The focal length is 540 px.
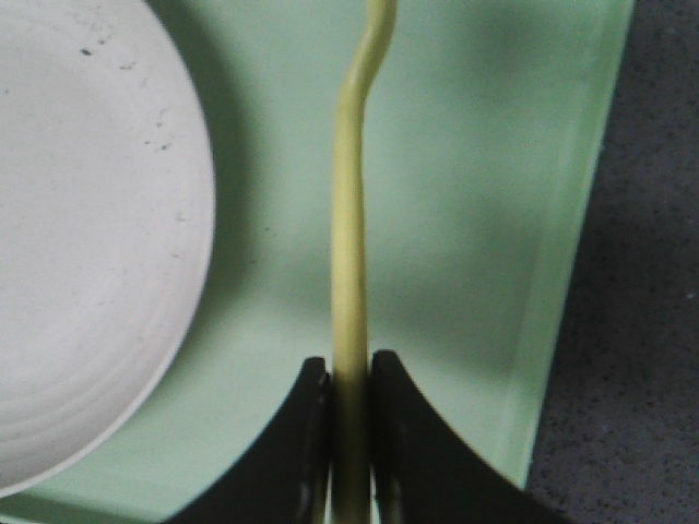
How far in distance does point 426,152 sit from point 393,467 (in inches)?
5.49

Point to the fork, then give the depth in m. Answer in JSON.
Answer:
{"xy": [350, 241], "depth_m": 0.111}

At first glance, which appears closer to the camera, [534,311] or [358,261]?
[358,261]

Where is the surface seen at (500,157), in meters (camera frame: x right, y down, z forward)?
(0.056, -0.033, 0.194)

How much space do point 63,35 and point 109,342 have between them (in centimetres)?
11.2

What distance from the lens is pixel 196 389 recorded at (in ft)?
0.659

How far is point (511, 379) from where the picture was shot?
0.194 m

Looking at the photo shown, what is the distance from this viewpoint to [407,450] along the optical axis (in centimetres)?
7.6

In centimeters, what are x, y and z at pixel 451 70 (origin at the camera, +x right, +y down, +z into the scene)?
(3.8, -6.4, 19.4)

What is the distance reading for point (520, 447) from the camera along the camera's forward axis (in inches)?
7.39

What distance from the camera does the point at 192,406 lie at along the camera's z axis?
201 mm

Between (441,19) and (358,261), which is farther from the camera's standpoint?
(441,19)

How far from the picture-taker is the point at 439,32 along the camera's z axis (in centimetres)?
19.4

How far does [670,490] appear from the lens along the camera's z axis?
0.197 m

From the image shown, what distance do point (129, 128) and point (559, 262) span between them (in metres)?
0.160

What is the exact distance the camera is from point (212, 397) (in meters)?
0.201

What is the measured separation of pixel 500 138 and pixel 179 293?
0.125 metres
